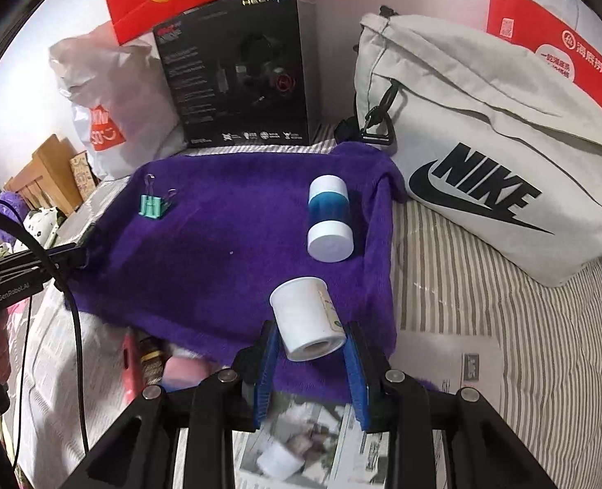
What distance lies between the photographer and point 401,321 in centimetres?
17.4

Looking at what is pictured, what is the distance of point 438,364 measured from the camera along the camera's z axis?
0.143 metres

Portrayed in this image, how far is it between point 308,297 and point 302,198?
0.540 feet

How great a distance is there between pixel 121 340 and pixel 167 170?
0.226 m

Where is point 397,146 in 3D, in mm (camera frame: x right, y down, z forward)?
(89, -94, 214)

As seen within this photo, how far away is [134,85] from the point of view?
0.254 metres

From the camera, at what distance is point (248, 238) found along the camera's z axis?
0.236 meters

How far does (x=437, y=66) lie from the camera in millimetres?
156

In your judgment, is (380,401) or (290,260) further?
(290,260)

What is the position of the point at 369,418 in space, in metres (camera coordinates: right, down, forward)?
(0.020, 0.051, 0.060)

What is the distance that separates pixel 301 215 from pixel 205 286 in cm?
11.3

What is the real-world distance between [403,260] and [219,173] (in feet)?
0.757

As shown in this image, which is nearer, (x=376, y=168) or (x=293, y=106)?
(x=376, y=168)

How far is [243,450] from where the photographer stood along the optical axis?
0.411ft

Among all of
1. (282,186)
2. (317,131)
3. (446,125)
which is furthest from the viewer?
(317,131)

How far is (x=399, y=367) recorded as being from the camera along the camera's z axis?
0.149m

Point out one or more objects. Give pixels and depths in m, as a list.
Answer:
- white cylindrical bottle (306, 317): 0.105 m

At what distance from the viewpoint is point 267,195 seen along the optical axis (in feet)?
0.892
